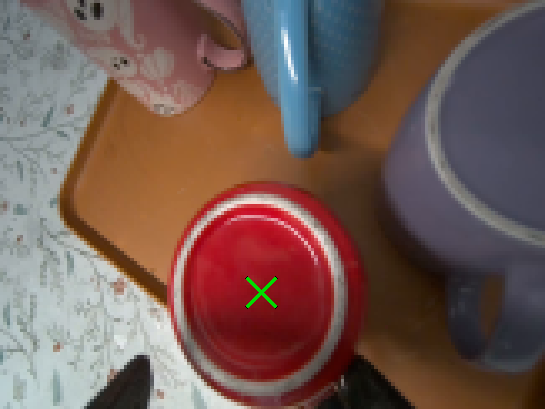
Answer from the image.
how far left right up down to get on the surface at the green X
Shift 6 mm right and 22 mm up.
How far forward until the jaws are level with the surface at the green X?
Still 14 mm.
